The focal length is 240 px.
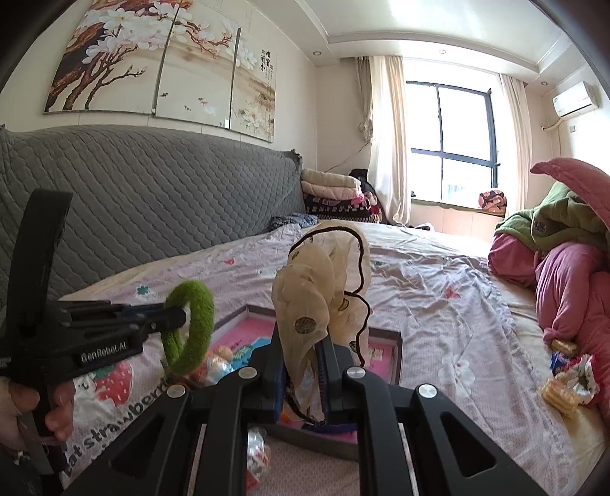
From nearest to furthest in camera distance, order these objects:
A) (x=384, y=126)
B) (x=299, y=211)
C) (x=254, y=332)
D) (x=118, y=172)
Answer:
(x=254, y=332) → (x=118, y=172) → (x=299, y=211) → (x=384, y=126)

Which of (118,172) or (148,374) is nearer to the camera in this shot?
(148,374)

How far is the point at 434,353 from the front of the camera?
13.00 inches

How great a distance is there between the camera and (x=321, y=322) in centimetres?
9.3

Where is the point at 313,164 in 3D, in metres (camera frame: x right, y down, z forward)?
(0.127, -1.265, 2.704)

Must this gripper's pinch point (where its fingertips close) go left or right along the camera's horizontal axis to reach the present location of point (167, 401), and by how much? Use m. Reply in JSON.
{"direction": "left", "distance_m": 0.045}

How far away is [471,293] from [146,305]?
696 millimetres

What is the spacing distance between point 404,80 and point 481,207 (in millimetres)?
1812

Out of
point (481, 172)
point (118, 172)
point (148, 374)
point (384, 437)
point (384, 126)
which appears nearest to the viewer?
point (384, 437)

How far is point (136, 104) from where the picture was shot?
27.25 inches

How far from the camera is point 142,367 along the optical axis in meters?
0.278

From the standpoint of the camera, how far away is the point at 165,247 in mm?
822

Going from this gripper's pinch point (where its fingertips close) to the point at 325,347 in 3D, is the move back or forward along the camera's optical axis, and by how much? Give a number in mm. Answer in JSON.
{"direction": "back", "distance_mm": 40}

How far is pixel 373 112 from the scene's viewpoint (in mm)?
2277

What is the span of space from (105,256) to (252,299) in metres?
0.561

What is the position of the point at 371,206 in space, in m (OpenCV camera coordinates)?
(0.654, -0.571, 2.118)

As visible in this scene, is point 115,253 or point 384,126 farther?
point 384,126

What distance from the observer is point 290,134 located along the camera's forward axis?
211.8cm

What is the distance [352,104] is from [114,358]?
10.509ft

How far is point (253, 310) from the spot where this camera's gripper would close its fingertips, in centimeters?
35.1

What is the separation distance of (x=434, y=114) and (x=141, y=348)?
3955mm

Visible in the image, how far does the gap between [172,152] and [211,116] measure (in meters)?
0.582

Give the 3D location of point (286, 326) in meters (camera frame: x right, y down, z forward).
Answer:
(-0.007, 0.025, 0.095)

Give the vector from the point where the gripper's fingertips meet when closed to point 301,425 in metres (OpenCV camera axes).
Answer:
(-0.002, 0.143, 0.092)

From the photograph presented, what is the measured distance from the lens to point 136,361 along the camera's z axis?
28.4cm

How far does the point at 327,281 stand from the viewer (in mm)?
103

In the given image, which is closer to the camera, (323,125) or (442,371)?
(442,371)
